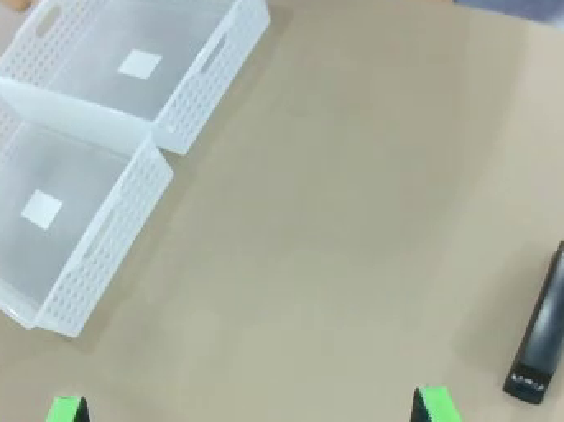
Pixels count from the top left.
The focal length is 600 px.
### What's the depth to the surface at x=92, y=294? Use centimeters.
It's 54.4 centimeters away.

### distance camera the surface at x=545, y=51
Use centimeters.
The camera is 53.8 centimeters from the surface at x=545, y=51.

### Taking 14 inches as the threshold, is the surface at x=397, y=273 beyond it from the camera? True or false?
True

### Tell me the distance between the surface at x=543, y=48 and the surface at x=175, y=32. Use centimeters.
It's about 42.0 centimeters.

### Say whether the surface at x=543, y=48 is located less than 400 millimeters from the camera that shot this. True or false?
False

